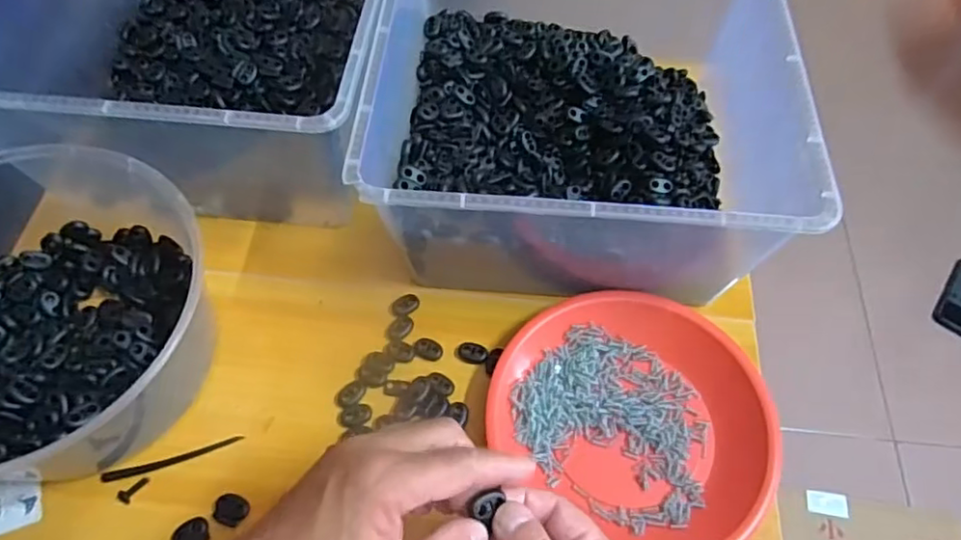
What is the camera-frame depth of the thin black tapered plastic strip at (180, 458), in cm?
42.6
